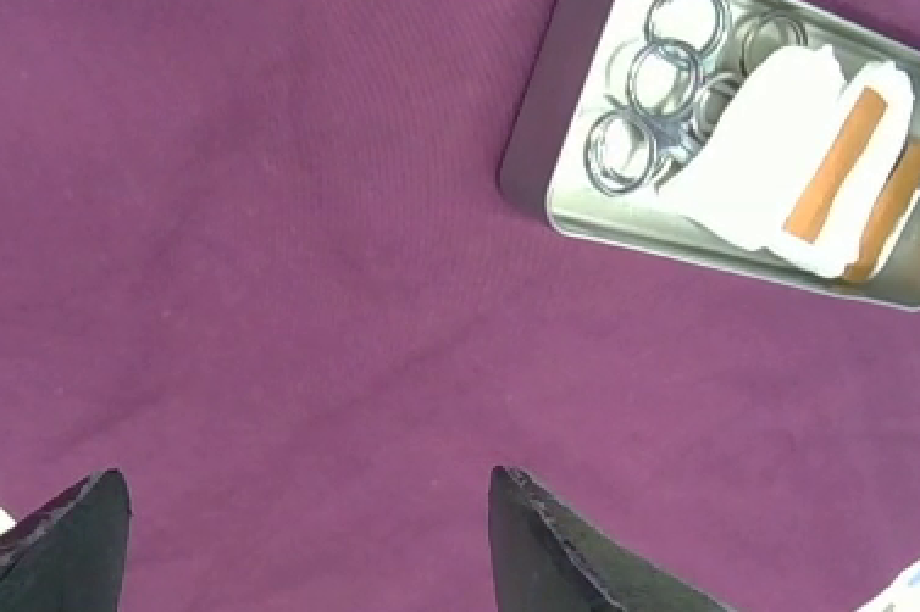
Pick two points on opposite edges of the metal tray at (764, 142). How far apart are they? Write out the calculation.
Real span ≈ 9.5 cm
Endpoints: (720, 270), (812, 5)
Span in the image = √((812 - 720)² + (270 - 5)²) = 281 px
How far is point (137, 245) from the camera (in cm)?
27.8
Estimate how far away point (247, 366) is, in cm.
30.8
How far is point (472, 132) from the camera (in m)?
0.301
